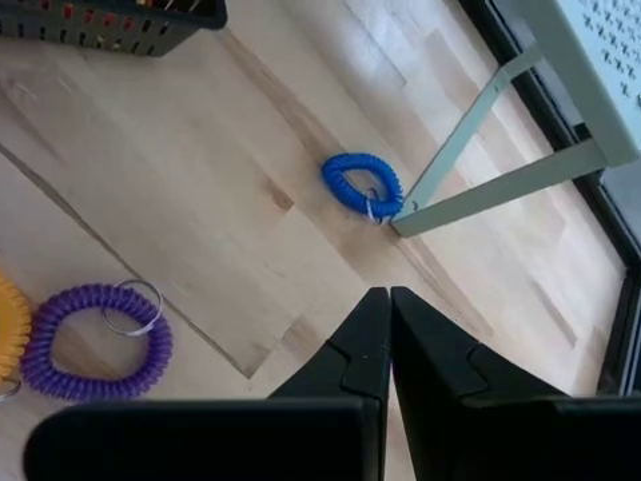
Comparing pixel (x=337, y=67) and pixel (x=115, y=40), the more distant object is pixel (x=337, y=67).
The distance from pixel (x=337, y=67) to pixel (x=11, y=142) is 7 inches.
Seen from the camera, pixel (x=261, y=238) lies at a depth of 9 inches.
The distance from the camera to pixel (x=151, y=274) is 8 inches.
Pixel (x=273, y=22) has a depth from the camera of 11 inches.
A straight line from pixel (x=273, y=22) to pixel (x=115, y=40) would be 4 inches long.
